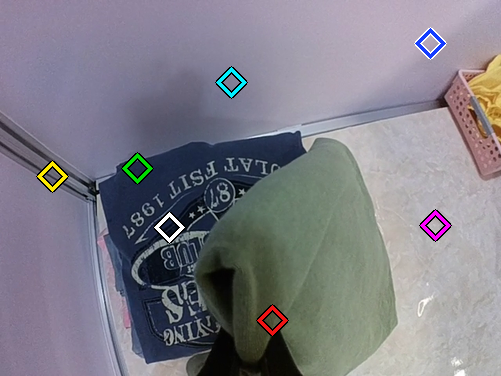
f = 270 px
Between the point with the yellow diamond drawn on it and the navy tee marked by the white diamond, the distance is twenty-four centimetres.
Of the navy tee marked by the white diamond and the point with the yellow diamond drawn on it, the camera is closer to the navy tee marked by the white diamond.
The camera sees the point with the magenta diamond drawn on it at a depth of thirty-seven centimetres.
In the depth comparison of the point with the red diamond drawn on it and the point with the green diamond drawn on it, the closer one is the point with the red diamond drawn on it.
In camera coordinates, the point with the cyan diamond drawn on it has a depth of thirty-two centimetres.
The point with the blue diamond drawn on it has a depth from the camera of thirty centimetres.
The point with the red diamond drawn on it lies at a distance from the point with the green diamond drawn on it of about twenty-six centimetres.
